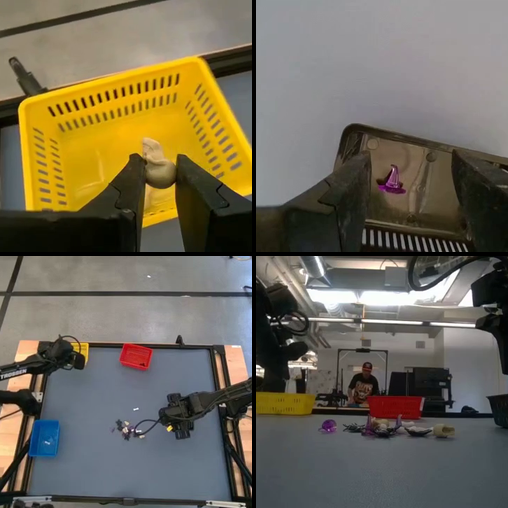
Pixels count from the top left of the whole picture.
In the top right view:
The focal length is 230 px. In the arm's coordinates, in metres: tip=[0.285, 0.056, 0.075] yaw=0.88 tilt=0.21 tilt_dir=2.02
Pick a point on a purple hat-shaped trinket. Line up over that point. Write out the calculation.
Purple hat-shaped trinket: at (391, 180)
Spot straight below the gripper: (393, 133)
Error right in the picture ≈ -0.002 m
Error up in the picture ≈ -0.039 m
Picture right, in the arm's axes = (cos(yaw), sin(yaw)) = (cos(0.88), sin(0.88)) = (0.637, 0.771)
Picture up, in the arm's axes = (-sin(yaw), cos(yaw)) = (-0.771, 0.637)
Move = error right × picture right + error up × picture up = -0.002 × (0.637, 0.771) + (-0.039) × (-0.771, 0.637) = (0.029, -0.026) m
Goal = tip + move = (0.285, 0.056) + (0.029, -0.026) = (0.314, 0.030) m
Distance to move = √(0.029² + (-0.026)²) = 0.039 m
Lined up before moving (within 0.02 m)? 0.039 ≥ 0.02, so no
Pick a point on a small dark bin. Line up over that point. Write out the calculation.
Small dark bin: at (446, 165)
Spot straight below the gripper: (393, 133)
Error right in the picture ≈ 0.046 m
Error up in the picture ≈ -0.028 m
Picture right, in the arm's axes = (cos(yaw), sin(yaw)) = (cos(0.88), sin(0.88)) = (0.637, 0.771)
Picture up, in the arm's axes = (-sin(yaw), cos(yaw)) = (-0.771, 0.637)
Move = error right × picture right + error up × picture up = 0.046 × (0.637, 0.771) + (-0.028) × (-0.771, 0.637) = (0.051, 0.018) m
Goal = tip + move = (0.285, 0.056) + (0.051, 0.018) = (0.336, 0.074) m
Distance to move = √(0.051² + 0.018²) = 0.054 m
Lined up before moving (within 0.02 m)? 0.054 ≥ 0.02, so no
